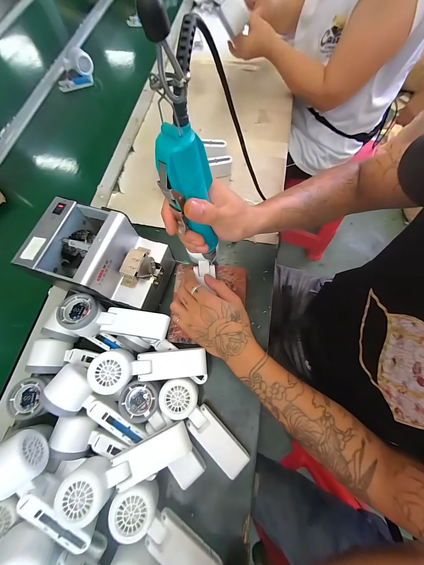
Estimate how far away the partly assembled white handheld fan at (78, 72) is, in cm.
67.4
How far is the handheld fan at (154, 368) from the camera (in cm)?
31.8
